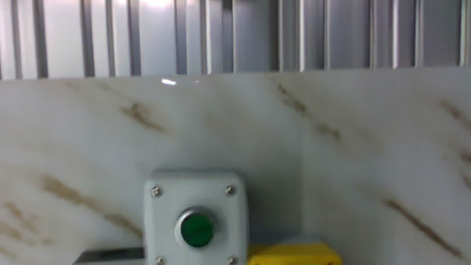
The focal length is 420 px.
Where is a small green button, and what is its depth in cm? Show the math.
Location: (198, 224)
Edge pixels: (189, 213), (205, 245)
Size in pixels = √((205 - 189)² + (245 - 213)²) = 36 px
Physical size ≈ 2.5 cm
Depth = focal length × physical size / size in pixels = 420 × 2.5 / 36 = 29.2 cm
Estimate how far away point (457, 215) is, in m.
0.376
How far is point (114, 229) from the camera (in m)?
0.375
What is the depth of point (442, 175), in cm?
37.3
